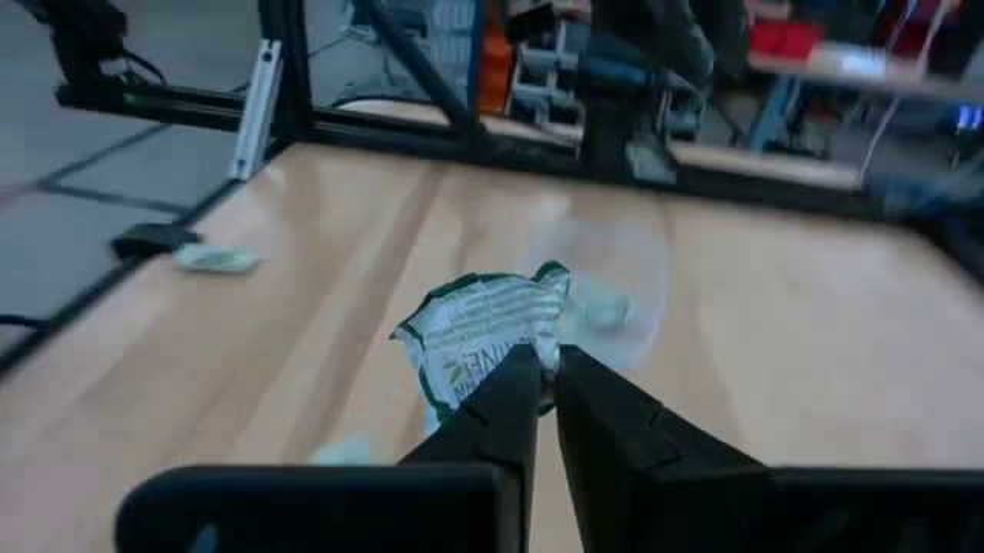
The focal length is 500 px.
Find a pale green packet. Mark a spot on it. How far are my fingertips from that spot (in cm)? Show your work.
Where the fingertips would meet: at (543, 363), depth ~ 10.9 cm
Pale green packet: at (489, 312), depth ~ 11.4 cm
Ahead = object depth - fingertip depth = 11.4 - 10.9 = 0.5 cm
Right of the fingertips ~ -1.2 cm
Down from the fingertips ~ -1.1 cm
Distance = sqrt(ahead**2 + right**2 + down**2) = sqrt(0.5**2 + (-1.2)**2 + (-1.1)**2) = 1.7 cm
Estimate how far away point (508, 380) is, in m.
0.085
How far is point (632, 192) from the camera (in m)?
0.562
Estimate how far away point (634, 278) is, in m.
0.423
